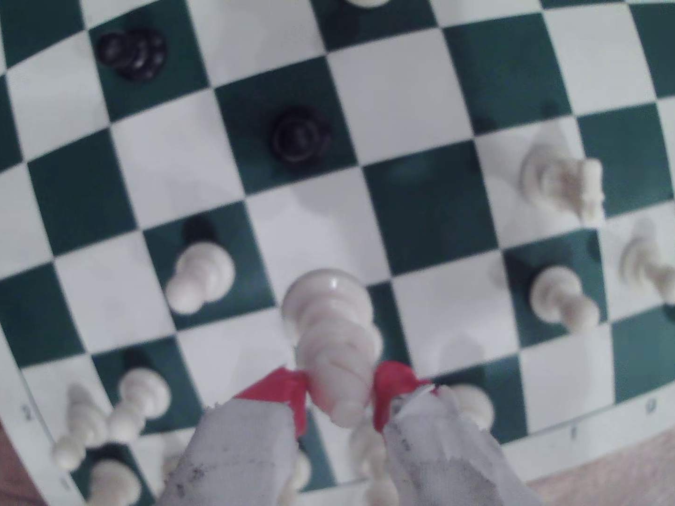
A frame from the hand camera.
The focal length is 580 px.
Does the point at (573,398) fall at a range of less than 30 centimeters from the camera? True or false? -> True.
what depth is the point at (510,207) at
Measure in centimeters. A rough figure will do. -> 18 centimeters.
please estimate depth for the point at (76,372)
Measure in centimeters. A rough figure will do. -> 20 centimeters.
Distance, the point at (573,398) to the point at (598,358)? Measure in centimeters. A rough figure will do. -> 2 centimeters.
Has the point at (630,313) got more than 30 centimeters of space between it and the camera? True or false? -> False.
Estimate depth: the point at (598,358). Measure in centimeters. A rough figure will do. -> 19 centimeters.
